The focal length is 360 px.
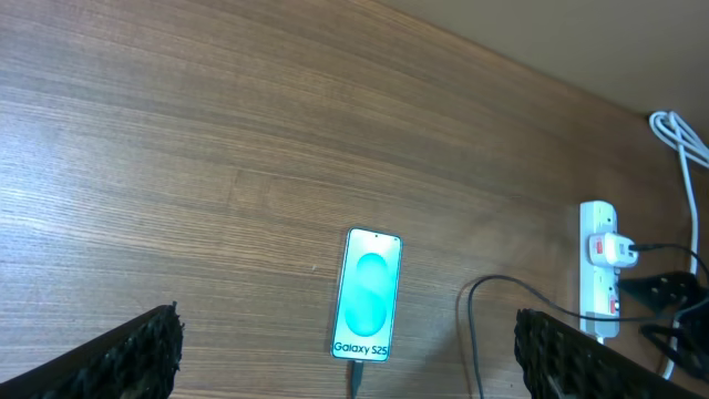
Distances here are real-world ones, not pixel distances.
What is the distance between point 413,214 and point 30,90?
16.73 inches

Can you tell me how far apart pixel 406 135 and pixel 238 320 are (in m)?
0.307

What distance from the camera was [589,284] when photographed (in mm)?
543

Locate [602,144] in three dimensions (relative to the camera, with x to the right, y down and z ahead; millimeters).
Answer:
(444, -100, 640)

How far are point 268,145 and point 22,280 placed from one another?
25.5cm

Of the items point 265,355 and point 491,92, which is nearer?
point 265,355

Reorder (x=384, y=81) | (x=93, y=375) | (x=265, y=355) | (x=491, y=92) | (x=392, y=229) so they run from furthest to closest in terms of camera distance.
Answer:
1. (x=491, y=92)
2. (x=384, y=81)
3. (x=392, y=229)
4. (x=265, y=355)
5. (x=93, y=375)

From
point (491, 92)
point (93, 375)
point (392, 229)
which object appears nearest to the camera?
point (93, 375)

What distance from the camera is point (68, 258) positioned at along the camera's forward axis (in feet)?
1.067

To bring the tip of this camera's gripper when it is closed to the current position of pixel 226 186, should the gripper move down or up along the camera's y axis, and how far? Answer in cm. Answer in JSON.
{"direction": "up", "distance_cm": 4.8}

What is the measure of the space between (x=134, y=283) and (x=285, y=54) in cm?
30.5

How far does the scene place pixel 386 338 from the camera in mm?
413

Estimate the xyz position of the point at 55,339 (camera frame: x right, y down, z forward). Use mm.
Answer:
(-262, 122, 311)

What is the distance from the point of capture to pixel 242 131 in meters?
0.406

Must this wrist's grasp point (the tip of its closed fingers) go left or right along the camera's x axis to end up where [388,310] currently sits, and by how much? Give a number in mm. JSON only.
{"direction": "right", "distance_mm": 40}

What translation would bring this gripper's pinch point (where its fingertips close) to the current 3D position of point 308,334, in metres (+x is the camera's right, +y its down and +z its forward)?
(-0.050, 0.112, 0.296)

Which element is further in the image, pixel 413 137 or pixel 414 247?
pixel 413 137

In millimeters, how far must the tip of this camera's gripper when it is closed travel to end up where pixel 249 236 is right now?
314

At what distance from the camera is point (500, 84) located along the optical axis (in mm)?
571

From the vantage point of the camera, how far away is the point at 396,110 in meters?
0.488

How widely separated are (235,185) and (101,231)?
131mm

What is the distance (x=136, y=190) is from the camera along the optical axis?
14.02 inches

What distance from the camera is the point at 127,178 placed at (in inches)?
13.99

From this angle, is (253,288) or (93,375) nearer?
(93,375)

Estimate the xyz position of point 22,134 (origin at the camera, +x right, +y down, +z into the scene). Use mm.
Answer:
(-309, -61, 330)

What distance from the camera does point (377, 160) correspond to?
46.3 cm

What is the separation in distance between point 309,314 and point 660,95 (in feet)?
2.382
